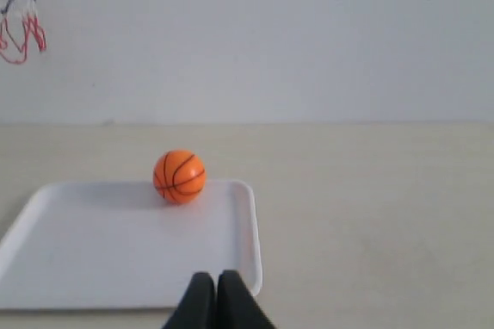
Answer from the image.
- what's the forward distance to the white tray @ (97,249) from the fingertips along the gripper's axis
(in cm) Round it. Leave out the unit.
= 28
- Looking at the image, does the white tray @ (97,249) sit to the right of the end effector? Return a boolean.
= false
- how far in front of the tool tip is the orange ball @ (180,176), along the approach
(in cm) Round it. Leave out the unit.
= 33
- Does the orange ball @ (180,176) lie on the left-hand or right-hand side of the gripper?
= left
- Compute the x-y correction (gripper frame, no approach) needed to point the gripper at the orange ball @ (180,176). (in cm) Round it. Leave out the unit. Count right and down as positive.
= -4, 7
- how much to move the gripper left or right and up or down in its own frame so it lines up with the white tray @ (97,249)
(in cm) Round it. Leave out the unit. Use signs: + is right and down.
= -12, 14
